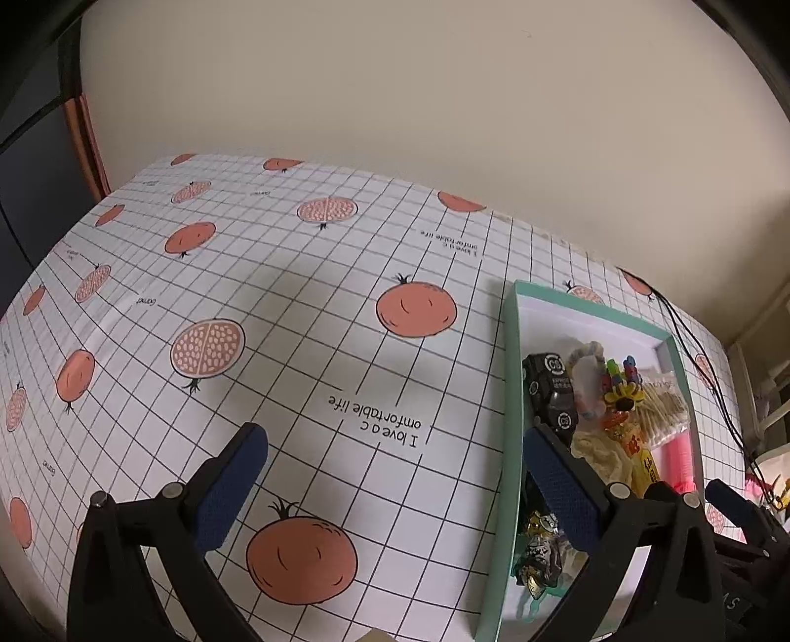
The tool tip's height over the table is 0.07 metres.
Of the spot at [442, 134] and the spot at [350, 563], the spot at [442, 134] is higher.
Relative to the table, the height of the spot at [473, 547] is 0.00 metres.
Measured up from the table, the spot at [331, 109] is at 0.08 metres.
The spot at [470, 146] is 0.06 metres above the table.
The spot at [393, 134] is 0.05 metres above the table.
